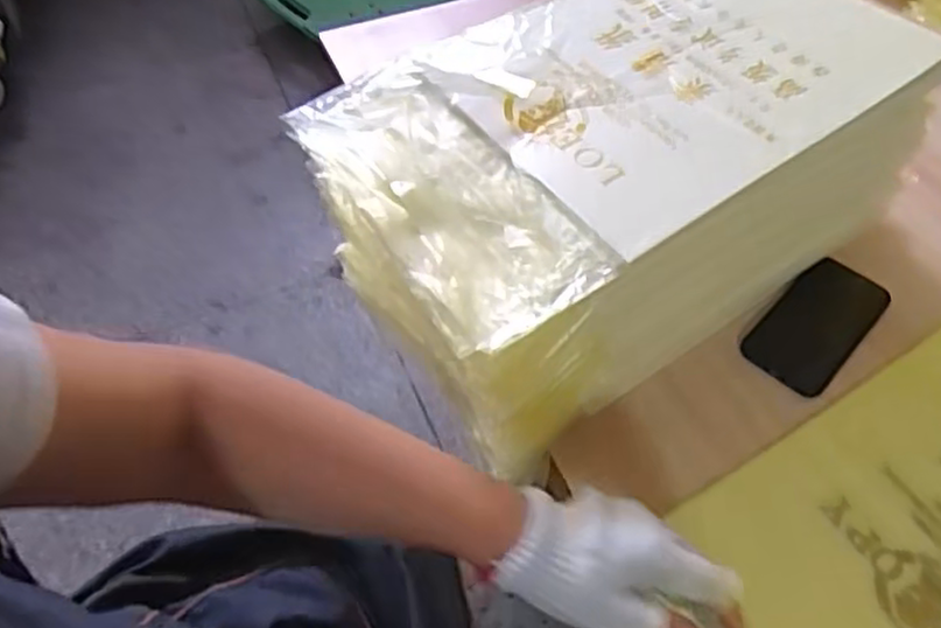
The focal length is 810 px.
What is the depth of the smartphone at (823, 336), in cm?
77.3
